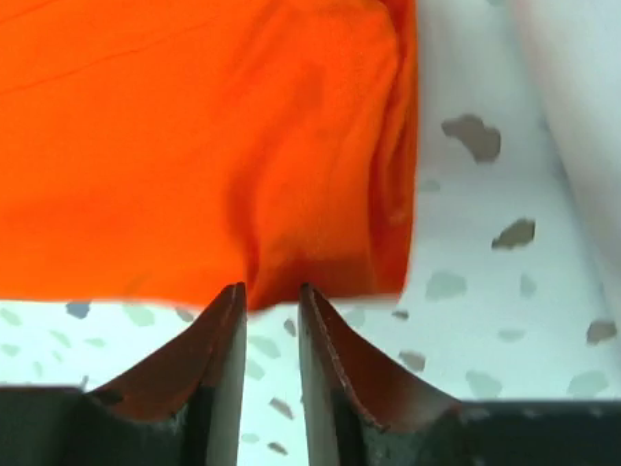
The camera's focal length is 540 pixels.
**which one closer to camera, point (272, 196) or point (462, 372)?
A. point (272, 196) B. point (462, 372)**
A

**which one closer to camera, point (172, 51) or point (444, 372)?
A. point (172, 51) B. point (444, 372)**
A

**how about point (510, 347), is it farther than 30 cm from the camera
A. Yes B. No**
B

**What depth would a depth sensor at the camera report for point (417, 236)?
A. 19.2 cm B. 89.5 cm C. 41.4 cm**
A

**What's the length of the vector from point (510, 347) to point (470, 373)?
A. 2.0 cm B. 8.6 cm C. 18.2 cm D. 4.1 cm**
A

**Camera-to-point (470, 373) range?
A. 21.0 cm B. 12.3 cm C. 7.2 cm**
A

**How far is point (444, 372) to point (417, 236)?
A. 5.9 cm B. 1.5 cm C. 11.5 cm D. 3.0 cm**
A

